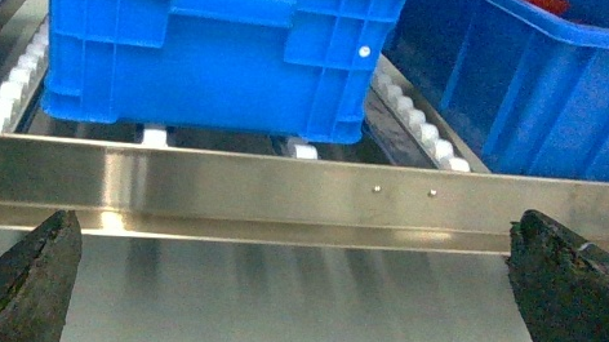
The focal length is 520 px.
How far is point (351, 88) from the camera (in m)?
0.502
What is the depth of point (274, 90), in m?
0.491
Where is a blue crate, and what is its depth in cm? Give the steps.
Position in the image: (200, 13)
Endpoints: (50, 1), (388, 30)
Size in pixels = √((388 - 50)² + (30 - 1)²) = 339 px
Physical size ≈ 29.9 cm
Distance = focal length × physical size / size in pixels = 520 × 29.9 / 339 = 45.9 cm
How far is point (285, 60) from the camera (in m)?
0.471
